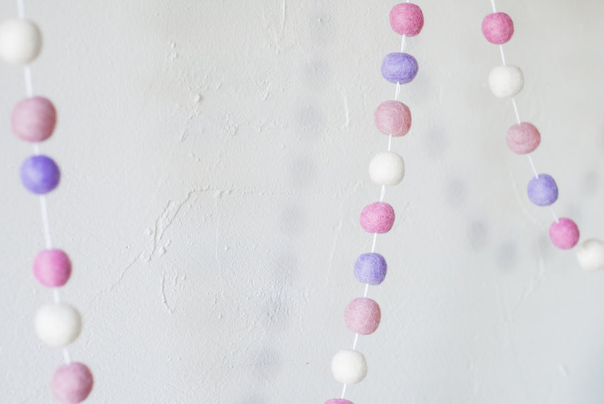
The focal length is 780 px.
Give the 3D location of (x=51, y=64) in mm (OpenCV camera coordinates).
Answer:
(-176, -97, 570)

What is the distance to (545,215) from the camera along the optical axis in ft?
2.47

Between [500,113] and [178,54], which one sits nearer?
[178,54]

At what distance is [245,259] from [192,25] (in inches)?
7.4

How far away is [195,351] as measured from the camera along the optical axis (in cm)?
62

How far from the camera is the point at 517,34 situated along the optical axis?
0.73 m

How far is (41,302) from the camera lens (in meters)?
0.57

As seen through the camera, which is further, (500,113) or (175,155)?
(500,113)

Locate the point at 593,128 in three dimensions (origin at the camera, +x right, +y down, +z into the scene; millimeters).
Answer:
(300, -76, 777)

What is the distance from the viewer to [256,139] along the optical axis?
2.07 feet

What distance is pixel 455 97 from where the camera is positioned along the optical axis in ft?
2.31

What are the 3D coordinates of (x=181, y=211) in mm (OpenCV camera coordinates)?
(-92, 7, 610)

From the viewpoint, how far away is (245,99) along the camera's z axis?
63 cm

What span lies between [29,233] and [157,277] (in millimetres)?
96

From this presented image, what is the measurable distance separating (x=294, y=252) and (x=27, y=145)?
22 centimetres

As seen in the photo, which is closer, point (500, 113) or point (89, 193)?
point (89, 193)

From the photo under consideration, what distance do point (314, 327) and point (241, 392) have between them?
0.08 meters

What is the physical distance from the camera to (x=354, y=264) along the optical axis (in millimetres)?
652

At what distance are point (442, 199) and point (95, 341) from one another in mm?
323

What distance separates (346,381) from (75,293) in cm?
21

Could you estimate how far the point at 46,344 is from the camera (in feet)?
1.86
